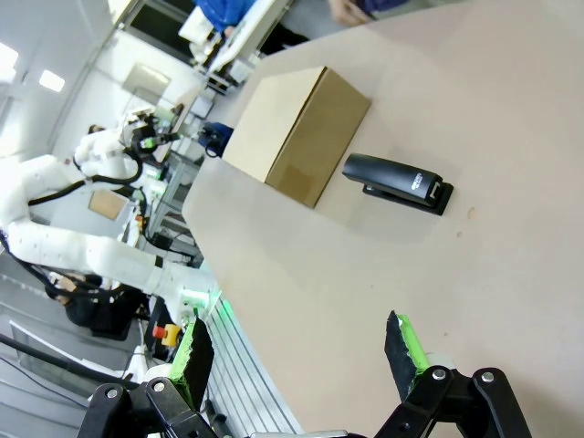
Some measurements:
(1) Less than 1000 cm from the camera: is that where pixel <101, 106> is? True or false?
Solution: true
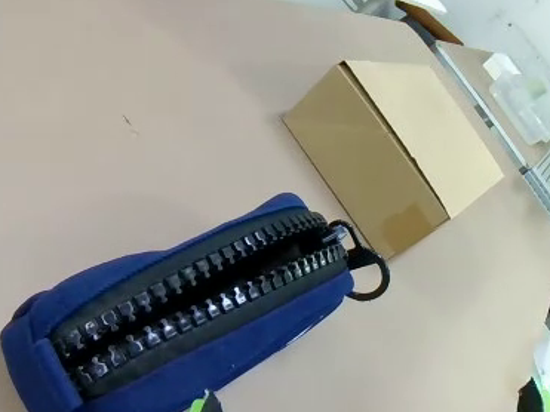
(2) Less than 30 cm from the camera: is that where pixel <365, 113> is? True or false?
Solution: false
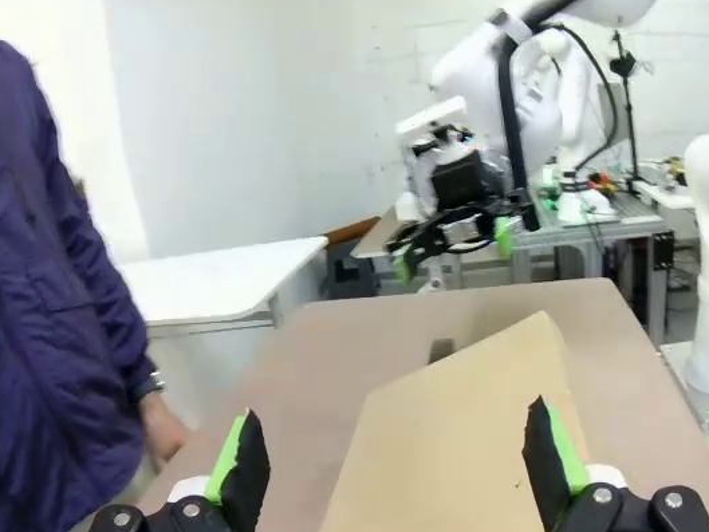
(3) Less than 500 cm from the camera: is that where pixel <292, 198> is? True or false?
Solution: true
